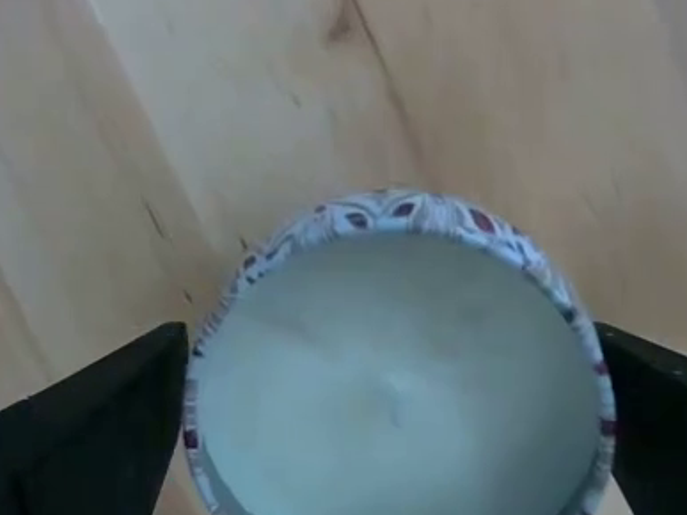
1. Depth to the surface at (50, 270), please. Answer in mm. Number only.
113
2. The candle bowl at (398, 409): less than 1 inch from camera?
no
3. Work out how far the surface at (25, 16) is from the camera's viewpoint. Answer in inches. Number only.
4.1
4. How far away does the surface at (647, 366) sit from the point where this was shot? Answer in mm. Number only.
85
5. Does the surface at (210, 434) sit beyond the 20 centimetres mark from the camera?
no
